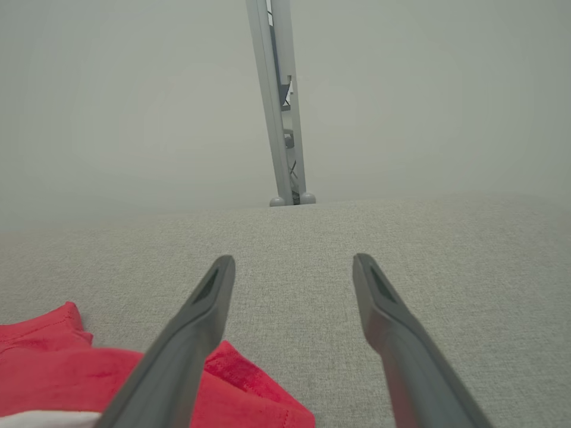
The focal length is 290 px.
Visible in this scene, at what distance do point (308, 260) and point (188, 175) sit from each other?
1.671 feet

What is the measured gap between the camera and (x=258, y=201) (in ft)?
2.440

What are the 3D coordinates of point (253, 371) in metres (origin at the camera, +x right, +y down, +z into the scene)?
(-0.021, 0.101, 0.180)

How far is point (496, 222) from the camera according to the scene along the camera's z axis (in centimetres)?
32.8

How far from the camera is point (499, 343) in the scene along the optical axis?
0.627ft

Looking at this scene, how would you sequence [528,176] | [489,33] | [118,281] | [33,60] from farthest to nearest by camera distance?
[528,176] > [33,60] > [489,33] > [118,281]

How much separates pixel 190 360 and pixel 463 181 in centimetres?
78.0

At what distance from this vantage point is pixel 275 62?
61.3 cm

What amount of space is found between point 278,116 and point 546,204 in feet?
1.626

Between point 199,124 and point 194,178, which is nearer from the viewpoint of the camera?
point 199,124

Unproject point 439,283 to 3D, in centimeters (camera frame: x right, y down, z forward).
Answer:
(13.4, 6.1, 24.8)

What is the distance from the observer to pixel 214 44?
0.586 m

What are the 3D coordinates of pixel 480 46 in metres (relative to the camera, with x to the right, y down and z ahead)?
(0.373, -0.321, 0.566)

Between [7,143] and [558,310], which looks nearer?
[558,310]

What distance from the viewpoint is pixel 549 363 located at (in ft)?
0.573

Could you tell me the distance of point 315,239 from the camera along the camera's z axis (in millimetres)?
332

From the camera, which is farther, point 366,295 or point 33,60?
point 33,60

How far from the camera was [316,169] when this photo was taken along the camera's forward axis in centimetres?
70.9

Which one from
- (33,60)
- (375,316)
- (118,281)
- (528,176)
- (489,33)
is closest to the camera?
(375,316)

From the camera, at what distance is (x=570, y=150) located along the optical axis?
2.113 feet

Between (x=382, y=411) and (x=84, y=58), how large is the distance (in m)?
0.763

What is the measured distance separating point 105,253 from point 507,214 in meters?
0.492

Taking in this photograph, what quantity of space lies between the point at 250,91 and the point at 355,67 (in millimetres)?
218
